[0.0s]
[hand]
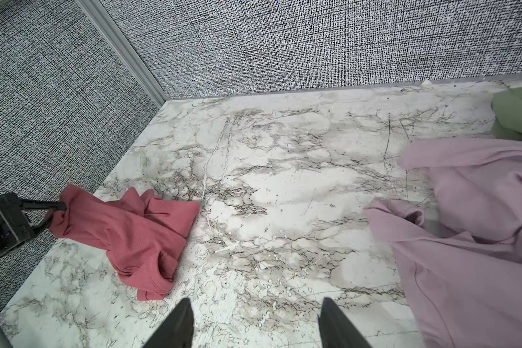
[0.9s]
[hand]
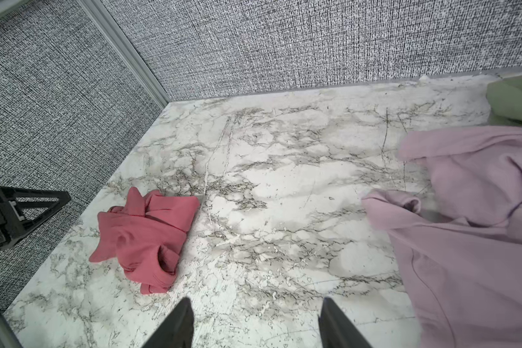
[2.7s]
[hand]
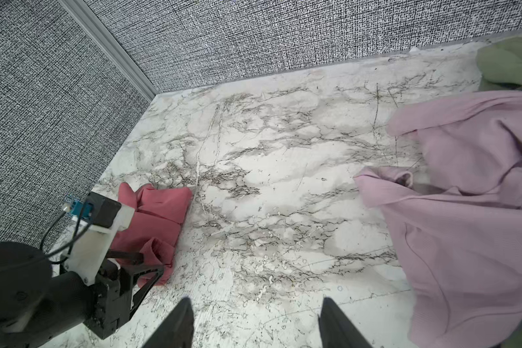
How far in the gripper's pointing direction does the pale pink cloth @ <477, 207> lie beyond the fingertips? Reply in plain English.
Close to 4in.

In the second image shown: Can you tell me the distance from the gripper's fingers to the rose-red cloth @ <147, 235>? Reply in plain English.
roughly 14in

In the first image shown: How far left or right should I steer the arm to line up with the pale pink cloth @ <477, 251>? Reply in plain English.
Estimate: 8in right.

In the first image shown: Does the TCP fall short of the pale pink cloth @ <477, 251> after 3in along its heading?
yes

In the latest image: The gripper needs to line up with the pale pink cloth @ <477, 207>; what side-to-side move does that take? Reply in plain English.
Roughly 8in right for the pale pink cloth @ <477, 207>.

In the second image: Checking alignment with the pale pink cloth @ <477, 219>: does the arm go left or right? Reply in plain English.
Looks like right.

